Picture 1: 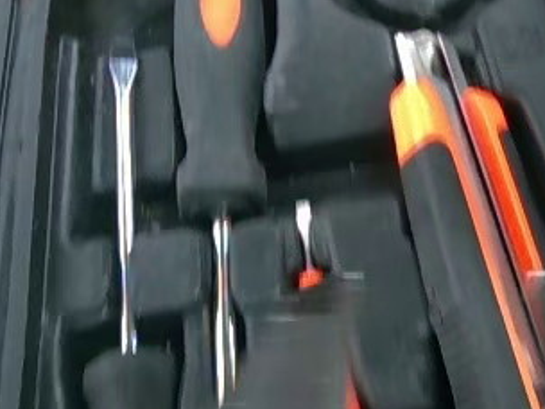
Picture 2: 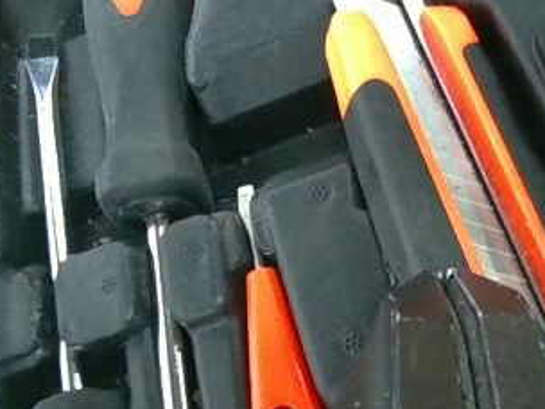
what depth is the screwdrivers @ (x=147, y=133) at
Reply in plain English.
The camera is separated from the screwdrivers @ (x=147, y=133) by 0.149 m.
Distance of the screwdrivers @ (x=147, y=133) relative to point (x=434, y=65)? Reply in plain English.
In the real scene, point (x=434, y=65) and the screwdrivers @ (x=147, y=133) are separated by 0.059 m, point to point.
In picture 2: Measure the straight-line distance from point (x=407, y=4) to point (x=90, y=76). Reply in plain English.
The actual distance between point (x=407, y=4) and point (x=90, y=76) is close to 0.080 m.
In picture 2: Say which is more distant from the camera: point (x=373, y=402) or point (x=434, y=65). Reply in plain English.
Of the two, point (x=373, y=402) and point (x=434, y=65), the farther is point (x=434, y=65).
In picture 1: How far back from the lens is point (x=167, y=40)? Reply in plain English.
The picture puts point (x=167, y=40) at a depth of 0.216 m.
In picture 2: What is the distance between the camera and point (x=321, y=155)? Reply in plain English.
The estimated depth of point (x=321, y=155) from the camera is 0.149 m.
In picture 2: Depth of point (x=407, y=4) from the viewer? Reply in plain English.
The range from the camera to point (x=407, y=4) is 0.138 m.
